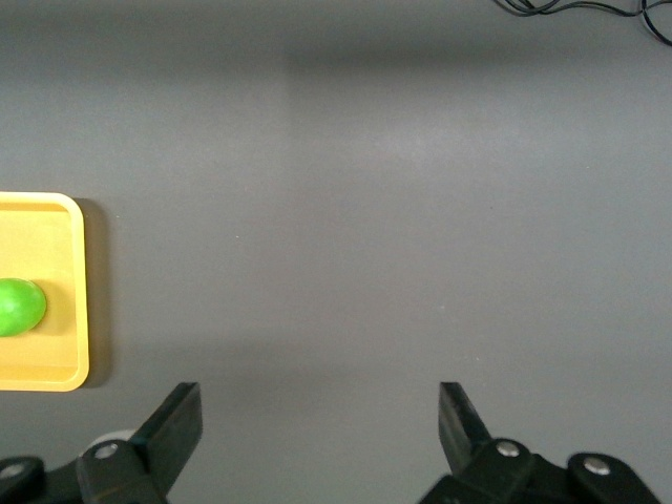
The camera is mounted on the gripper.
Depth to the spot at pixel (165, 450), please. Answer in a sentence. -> The spot at pixel (165, 450) appears at a camera distance of 122 mm.
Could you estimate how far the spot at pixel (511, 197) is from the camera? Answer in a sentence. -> In this image, the depth of the spot at pixel (511, 197) is roughly 537 mm.
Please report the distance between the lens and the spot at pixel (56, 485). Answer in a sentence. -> The spot at pixel (56, 485) lies at roughly 101 mm from the camera.
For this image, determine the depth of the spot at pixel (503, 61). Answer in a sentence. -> By my estimate, the spot at pixel (503, 61) is 521 mm from the camera.
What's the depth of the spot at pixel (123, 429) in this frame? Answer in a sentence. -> The camera depth at the spot at pixel (123, 429) is 582 mm.
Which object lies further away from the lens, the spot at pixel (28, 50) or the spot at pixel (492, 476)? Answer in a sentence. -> Of the spot at pixel (28, 50) and the spot at pixel (492, 476), the camera is farther from the spot at pixel (28, 50).
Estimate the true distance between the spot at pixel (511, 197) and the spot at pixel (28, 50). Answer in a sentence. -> The real-world distance between the spot at pixel (511, 197) and the spot at pixel (28, 50) is approximately 669 mm.
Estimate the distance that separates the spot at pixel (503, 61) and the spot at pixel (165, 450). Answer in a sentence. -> From the spot at pixel (503, 61) to the spot at pixel (165, 450) it is 570 mm.
